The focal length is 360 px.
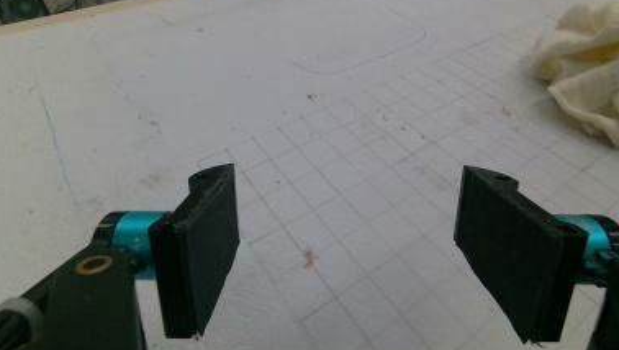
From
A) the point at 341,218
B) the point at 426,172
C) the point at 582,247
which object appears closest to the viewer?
the point at 582,247

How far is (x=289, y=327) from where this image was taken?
15.8 cm

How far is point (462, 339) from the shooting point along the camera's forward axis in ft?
0.508

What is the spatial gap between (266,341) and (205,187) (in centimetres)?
9.4

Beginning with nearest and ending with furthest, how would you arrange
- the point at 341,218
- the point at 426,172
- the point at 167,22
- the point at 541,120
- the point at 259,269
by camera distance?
the point at 259,269, the point at 341,218, the point at 426,172, the point at 541,120, the point at 167,22

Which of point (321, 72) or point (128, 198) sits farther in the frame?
point (321, 72)

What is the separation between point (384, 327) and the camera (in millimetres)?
158

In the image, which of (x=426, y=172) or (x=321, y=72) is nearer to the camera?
(x=426, y=172)

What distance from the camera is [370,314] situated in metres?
0.162

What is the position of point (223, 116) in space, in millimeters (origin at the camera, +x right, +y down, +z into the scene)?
(-62, -42, 257)

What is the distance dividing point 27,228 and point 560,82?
1.186 ft

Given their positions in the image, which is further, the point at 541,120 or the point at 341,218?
the point at 541,120

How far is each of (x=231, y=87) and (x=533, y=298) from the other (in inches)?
9.98

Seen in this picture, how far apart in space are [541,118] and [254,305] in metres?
0.242

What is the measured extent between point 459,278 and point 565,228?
11.2 cm

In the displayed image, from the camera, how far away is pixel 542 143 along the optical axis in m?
0.242

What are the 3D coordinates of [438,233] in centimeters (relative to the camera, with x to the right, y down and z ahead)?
(6.9, 3.1, 19.2)

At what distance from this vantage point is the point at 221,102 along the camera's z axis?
0.268m

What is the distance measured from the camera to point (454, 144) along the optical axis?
0.239 m

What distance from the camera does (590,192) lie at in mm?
212

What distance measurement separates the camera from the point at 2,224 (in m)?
0.193

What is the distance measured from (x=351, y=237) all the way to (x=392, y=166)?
0.061m

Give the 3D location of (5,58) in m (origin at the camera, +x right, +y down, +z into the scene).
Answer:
(-0.267, -0.103, 0.311)
